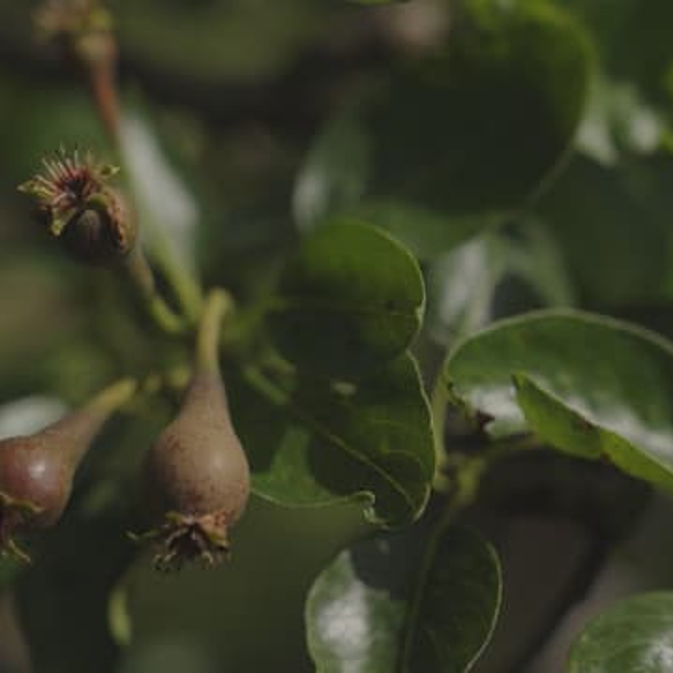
**I need the actual distance from the sunlit leaf @ (340,441) to the brown pear @ (197,477), not the on-screen one. Report lengths in cm. Answer in JSON.**
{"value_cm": 3.6}

**What is the distance between the camera and the sunlit leaf @ (340,441) in cm? Answer in JSON.**
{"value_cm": 37.1}

**What is the distance between the camera and the spot at (672,14) in cm? Answer in JSON.**
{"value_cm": 43.4}

**From the camera's viewpoint, is the spot at (623,98) closer in than the spot at (205,523)? Answer in JSON.**
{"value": false}

**I need the depth offset of the spot at (666,235) relative to the brown pear @ (197,477), please. Report lengths in cm. Answer in JSON.**
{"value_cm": 11.2}

**What is the distance between the green leaf @ (606,407) and the spot at (672,14), measured point to point in cm? Answer in JSON.**
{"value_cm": 8.8}

